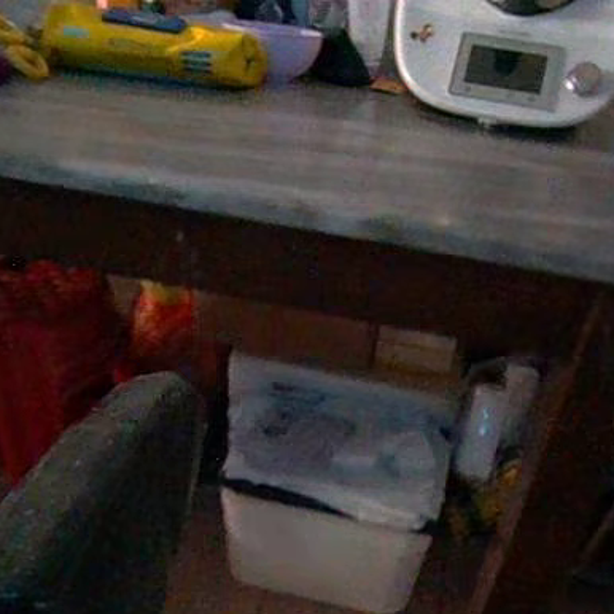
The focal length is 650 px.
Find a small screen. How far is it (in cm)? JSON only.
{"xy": [522, 59], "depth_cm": 72.9}
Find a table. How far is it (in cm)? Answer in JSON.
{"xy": [314, 159], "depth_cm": 54.5}
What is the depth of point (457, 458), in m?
0.98
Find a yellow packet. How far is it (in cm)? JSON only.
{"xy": [148, 45], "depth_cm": 72.3}
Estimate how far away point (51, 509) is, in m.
0.07
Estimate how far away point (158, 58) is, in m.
0.73
